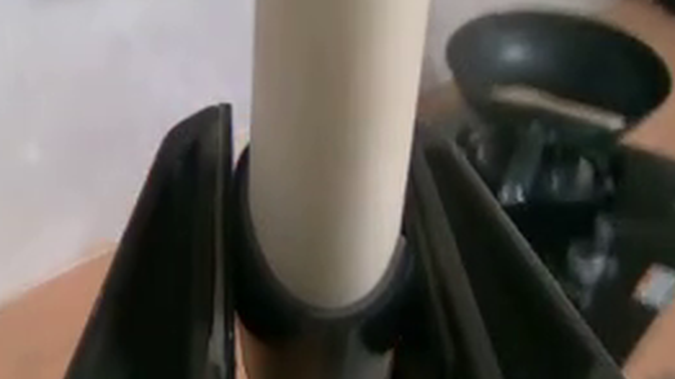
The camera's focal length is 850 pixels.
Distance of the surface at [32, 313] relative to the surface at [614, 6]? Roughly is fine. Around 141 cm.
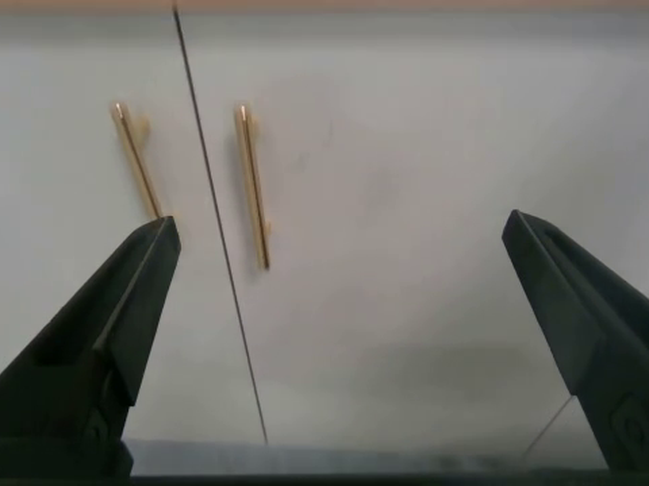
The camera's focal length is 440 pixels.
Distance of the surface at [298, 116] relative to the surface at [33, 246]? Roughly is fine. Around 28 cm.
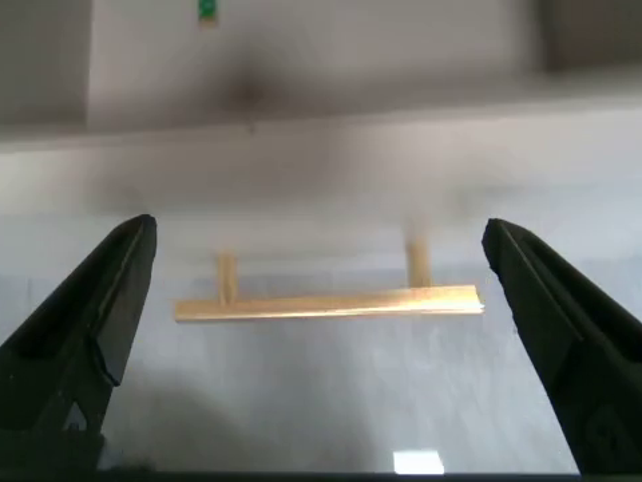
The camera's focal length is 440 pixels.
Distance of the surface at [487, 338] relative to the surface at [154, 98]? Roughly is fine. Around 28 cm.
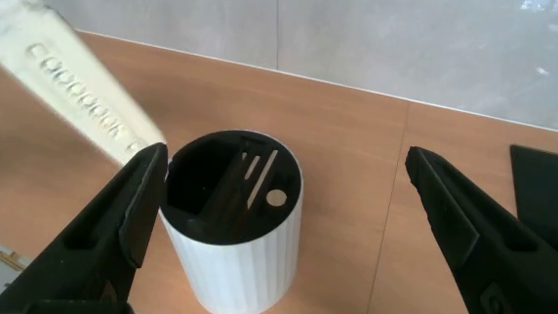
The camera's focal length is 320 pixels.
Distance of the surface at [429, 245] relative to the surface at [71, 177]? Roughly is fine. Around 64 cm.
